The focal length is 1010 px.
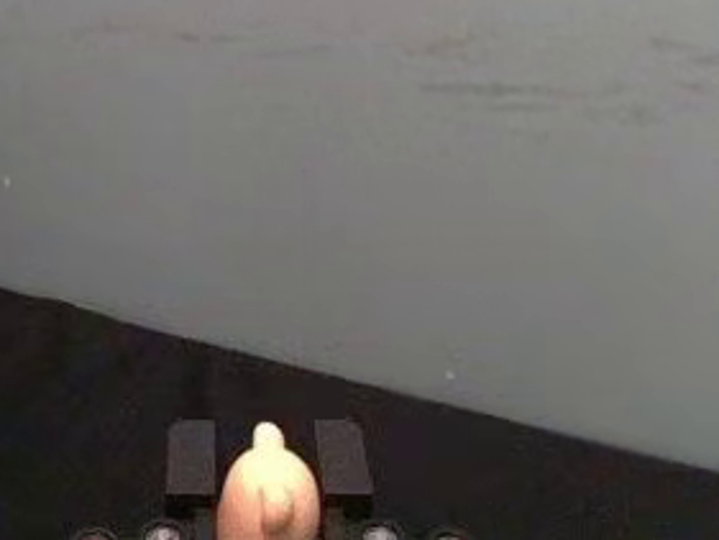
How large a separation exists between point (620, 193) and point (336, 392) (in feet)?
0.561

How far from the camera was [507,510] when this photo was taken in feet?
1.443

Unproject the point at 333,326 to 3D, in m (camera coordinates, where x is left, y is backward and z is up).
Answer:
(0.014, -0.532, -0.028)

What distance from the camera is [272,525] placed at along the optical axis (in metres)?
0.148

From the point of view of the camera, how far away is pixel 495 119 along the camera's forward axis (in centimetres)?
44.5

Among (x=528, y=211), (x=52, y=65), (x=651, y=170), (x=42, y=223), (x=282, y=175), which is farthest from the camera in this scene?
(x=42, y=223)

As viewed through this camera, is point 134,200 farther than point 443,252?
Yes

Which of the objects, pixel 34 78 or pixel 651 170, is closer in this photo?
pixel 651 170

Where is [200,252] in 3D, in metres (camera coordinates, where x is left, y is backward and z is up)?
(0.088, -0.552, 0.010)

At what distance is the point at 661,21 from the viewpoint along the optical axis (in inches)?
15.65

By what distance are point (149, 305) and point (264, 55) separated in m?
0.181

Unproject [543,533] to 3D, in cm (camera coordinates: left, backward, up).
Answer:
(-7.1, -42.8, -10.2)

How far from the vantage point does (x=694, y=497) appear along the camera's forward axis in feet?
1.454

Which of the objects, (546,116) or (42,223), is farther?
(42,223)

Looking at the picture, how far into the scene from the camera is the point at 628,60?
1.345 ft

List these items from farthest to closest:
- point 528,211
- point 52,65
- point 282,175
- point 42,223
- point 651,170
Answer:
point 42,223 → point 52,65 → point 282,175 → point 528,211 → point 651,170

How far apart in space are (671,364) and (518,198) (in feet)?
0.310

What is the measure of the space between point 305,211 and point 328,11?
0.105 meters

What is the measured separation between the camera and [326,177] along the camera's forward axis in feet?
1.627

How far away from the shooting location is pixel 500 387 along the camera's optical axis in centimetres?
50.4

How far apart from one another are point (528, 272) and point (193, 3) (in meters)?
0.206

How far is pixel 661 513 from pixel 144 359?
0.866 feet

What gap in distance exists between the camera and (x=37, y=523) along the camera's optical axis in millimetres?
436
